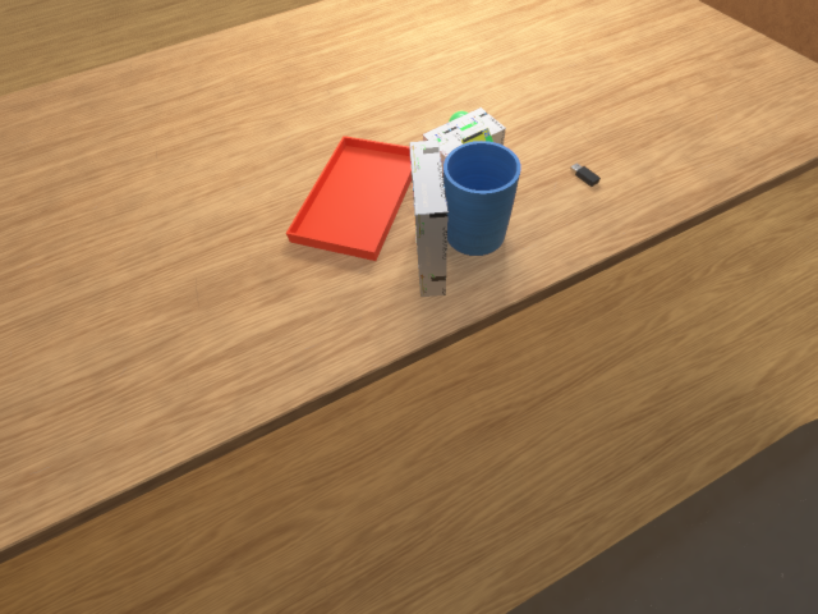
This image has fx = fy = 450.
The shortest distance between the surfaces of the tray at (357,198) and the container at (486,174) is 3 inches.
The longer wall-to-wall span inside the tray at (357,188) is 8 inches.
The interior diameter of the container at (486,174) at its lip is 3 inches.
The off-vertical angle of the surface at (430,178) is 90°.
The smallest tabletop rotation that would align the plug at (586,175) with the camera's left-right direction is 56°.
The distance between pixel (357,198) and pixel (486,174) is 7 inches.
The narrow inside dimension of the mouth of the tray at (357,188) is 5 inches.
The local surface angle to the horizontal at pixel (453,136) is 0°.
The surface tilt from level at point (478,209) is 89°.
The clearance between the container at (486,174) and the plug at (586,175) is 5 inches.
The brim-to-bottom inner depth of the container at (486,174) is 4 inches.
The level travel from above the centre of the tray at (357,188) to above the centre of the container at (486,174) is 7 inches.
